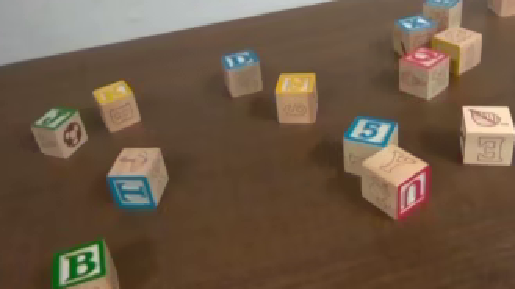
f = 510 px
1. Width across the yellow-faced wooden cube @ x=298, y=83, please.
(a) 72mm
(b) 33mm
(c) 7mm
(d) 15mm
b
2. Which one's nearer, the blue-sided cube @ x=371, y=133 or the yellow-faced wooden cube @ x=298, y=83?
(a) the blue-sided cube
(b) the yellow-faced wooden cube
a
3. distance from the blue-sided cube @ x=371, y=133 to the yellow-faced wooden cube @ x=298, y=83?
(a) 89mm
(b) 59mm
(c) 39mm
(d) 134mm
a
